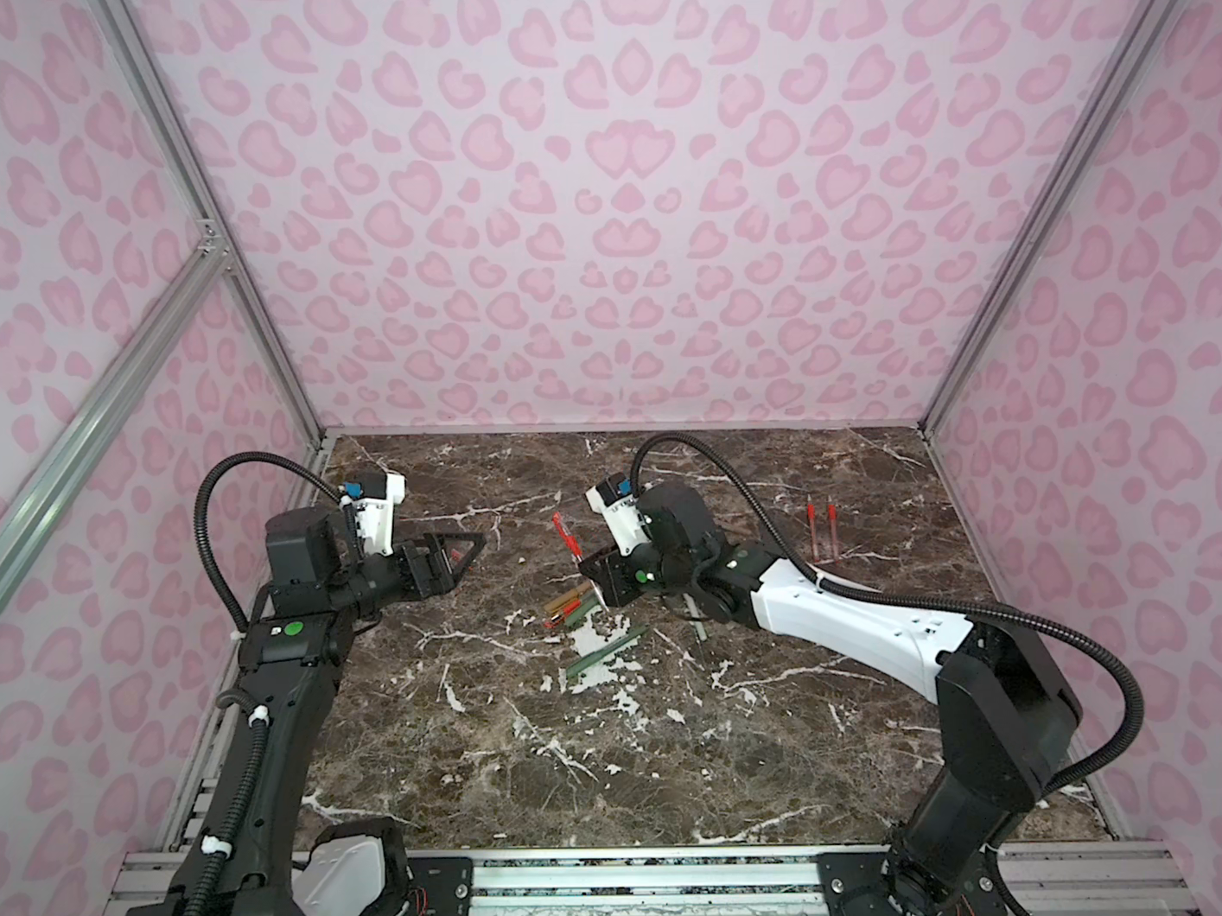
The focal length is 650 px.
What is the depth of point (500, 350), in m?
1.14
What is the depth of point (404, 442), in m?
1.22
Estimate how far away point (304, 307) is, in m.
1.07
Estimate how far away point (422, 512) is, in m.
1.11
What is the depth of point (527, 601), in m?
1.00
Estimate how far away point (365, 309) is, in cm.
106.9
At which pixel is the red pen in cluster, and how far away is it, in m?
(555, 620), 0.972 m
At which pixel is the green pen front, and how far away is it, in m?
(639, 632), 0.960 m
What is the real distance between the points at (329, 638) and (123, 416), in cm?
39.8
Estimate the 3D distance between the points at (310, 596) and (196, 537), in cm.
10.8
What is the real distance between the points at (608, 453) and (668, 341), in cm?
22.8
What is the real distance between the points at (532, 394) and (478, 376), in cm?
10.6
